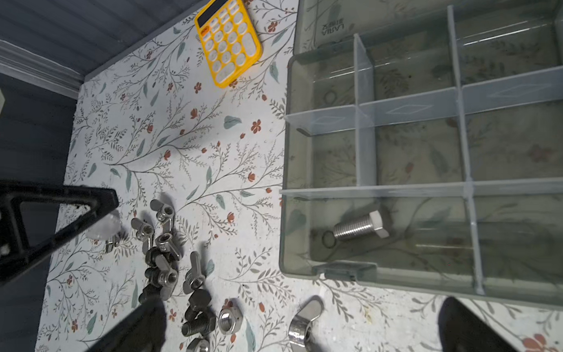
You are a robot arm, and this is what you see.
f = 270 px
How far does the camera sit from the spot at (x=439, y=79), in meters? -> 0.235 m.
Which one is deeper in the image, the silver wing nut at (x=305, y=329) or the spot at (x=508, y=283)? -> The silver wing nut at (x=305, y=329).
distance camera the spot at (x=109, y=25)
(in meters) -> 0.564 m.
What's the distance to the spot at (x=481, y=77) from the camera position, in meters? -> 0.217 m.
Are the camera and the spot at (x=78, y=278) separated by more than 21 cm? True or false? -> True.
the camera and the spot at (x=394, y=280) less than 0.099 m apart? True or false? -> False.
